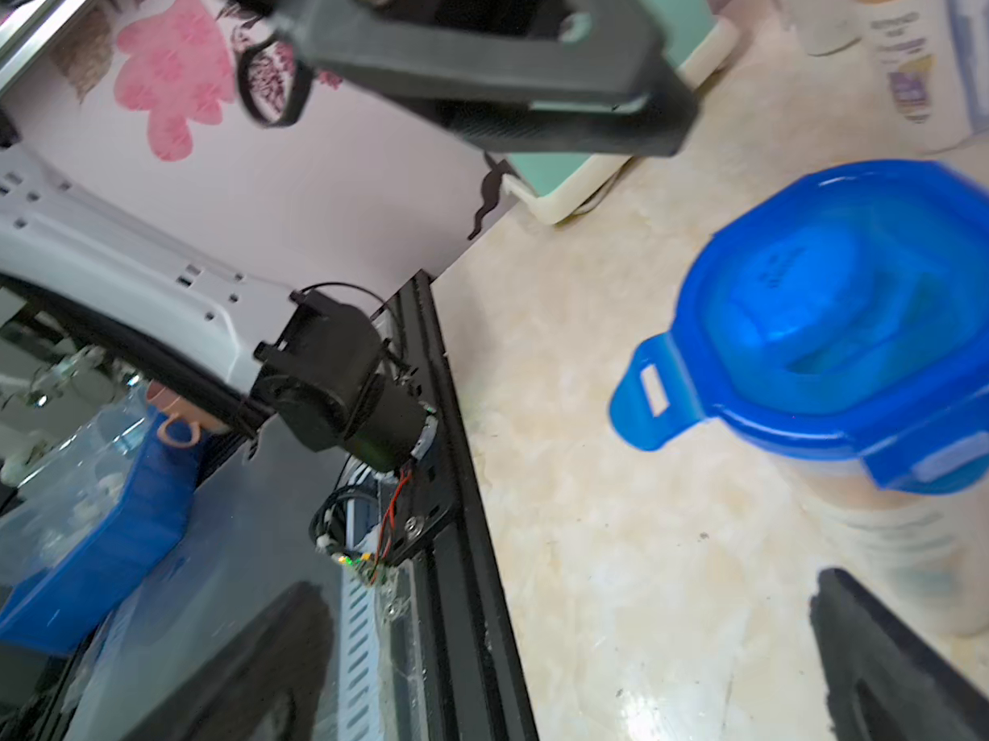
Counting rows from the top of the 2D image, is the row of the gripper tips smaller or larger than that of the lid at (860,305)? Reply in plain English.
The row number is larger for the gripper tips.
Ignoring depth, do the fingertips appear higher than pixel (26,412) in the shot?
No.
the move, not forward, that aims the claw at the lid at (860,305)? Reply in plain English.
Move 71 mm right and 27 mm up.
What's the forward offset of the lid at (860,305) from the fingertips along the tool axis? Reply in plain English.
Still 57 mm.
